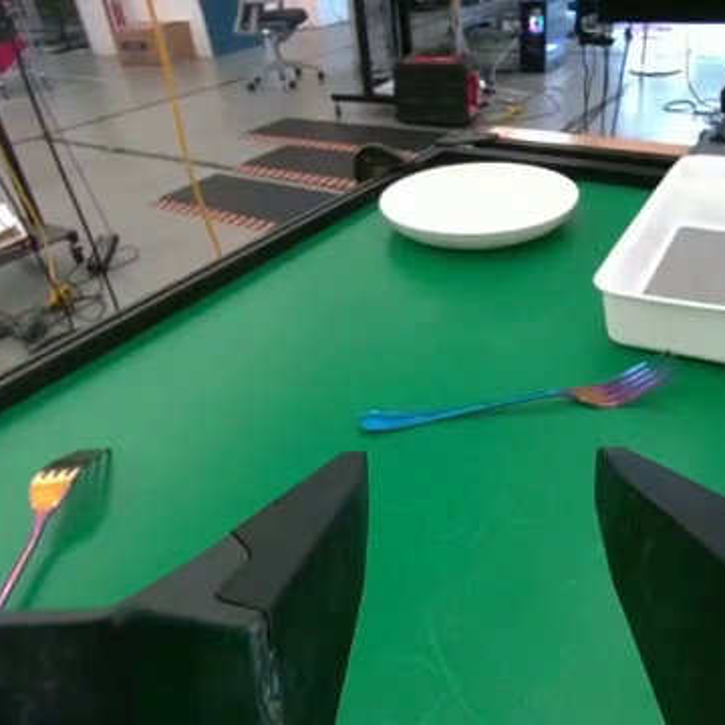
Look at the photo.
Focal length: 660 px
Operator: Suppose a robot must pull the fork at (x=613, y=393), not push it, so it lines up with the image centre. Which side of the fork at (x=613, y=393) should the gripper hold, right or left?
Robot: left
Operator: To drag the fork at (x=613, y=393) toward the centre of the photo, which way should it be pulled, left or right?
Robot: left
